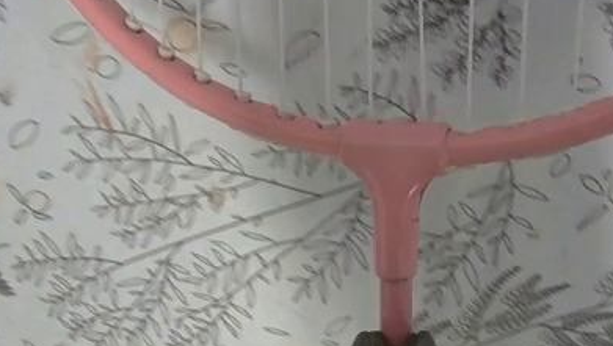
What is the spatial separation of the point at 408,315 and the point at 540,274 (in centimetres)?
5.9

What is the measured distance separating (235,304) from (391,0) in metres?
0.093

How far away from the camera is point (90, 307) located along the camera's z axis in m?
0.207

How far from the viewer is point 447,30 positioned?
0.534ft

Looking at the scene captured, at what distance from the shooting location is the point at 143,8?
17.9 centimetres

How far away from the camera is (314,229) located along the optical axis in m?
0.184

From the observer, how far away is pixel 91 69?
186 millimetres

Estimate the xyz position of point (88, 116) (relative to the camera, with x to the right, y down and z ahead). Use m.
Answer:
(-0.056, -0.014, 0.190)

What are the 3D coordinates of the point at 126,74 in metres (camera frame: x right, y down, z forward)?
(-0.045, -0.024, 0.185)

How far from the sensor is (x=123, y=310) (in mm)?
204

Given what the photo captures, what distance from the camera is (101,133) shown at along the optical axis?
191 mm

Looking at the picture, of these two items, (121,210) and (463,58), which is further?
(121,210)

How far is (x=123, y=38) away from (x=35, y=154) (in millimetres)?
65

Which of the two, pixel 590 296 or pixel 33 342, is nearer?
pixel 590 296

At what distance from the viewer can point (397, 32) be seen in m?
0.166

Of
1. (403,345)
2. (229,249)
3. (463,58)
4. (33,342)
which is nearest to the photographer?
(403,345)

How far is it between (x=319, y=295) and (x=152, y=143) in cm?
6.0

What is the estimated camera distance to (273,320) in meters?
0.194

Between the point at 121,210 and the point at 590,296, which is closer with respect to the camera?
the point at 590,296

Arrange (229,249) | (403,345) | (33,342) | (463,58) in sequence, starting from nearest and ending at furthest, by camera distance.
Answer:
(403,345), (463,58), (229,249), (33,342)

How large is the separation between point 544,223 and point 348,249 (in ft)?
0.172

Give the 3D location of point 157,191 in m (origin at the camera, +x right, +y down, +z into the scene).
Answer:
(-0.039, 0.006, 0.191)
